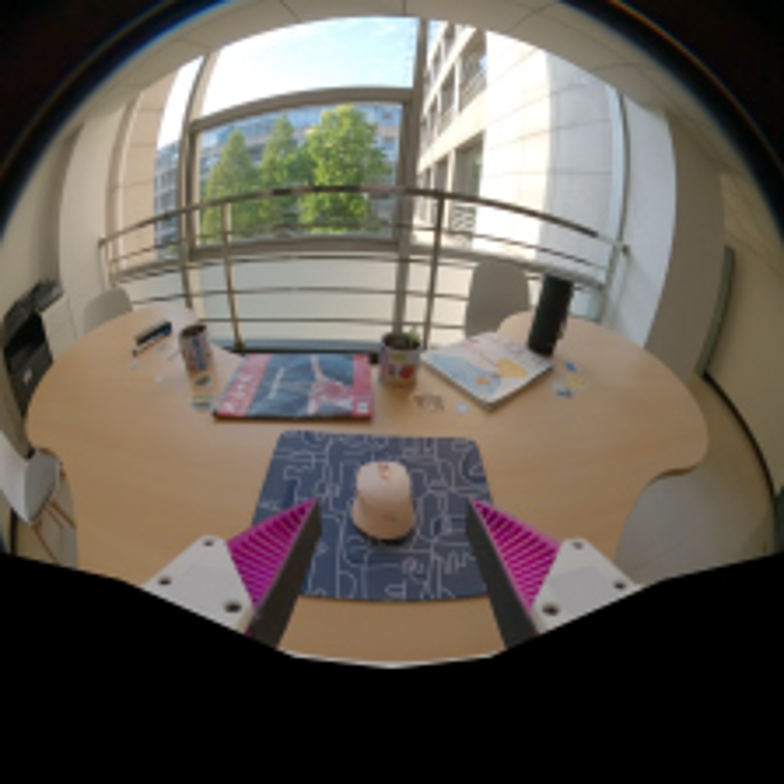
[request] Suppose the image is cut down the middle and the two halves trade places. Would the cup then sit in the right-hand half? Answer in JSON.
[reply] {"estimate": "yes"}
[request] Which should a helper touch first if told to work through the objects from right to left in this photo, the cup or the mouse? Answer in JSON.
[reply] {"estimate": "the mouse"}
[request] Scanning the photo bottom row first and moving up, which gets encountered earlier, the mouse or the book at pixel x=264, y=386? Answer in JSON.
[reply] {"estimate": "the mouse"}
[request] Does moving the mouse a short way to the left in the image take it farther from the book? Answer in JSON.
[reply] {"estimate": "no"}
